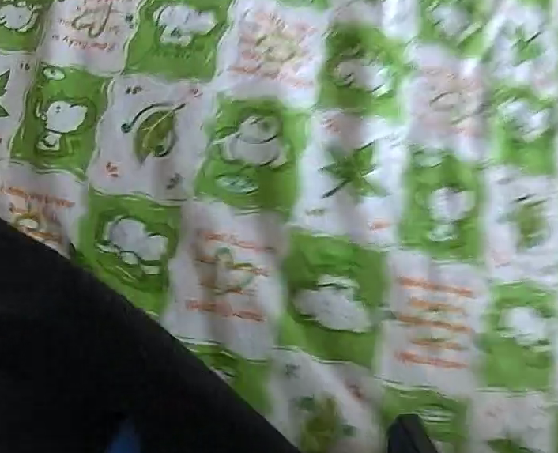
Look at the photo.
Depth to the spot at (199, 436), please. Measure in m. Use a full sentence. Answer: The depth of the spot at (199, 436) is 0.113 metres.
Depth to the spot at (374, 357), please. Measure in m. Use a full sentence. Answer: The depth of the spot at (374, 357) is 0.167 metres.
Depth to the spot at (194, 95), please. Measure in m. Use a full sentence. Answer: The depth of the spot at (194, 95) is 0.184 metres.
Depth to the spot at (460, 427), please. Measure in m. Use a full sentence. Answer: The depth of the spot at (460, 427) is 0.162 metres.
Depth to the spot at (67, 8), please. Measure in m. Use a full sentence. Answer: The depth of the spot at (67, 8) is 0.187 metres.
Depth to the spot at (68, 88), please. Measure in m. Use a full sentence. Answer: The depth of the spot at (68, 88) is 0.180 metres.
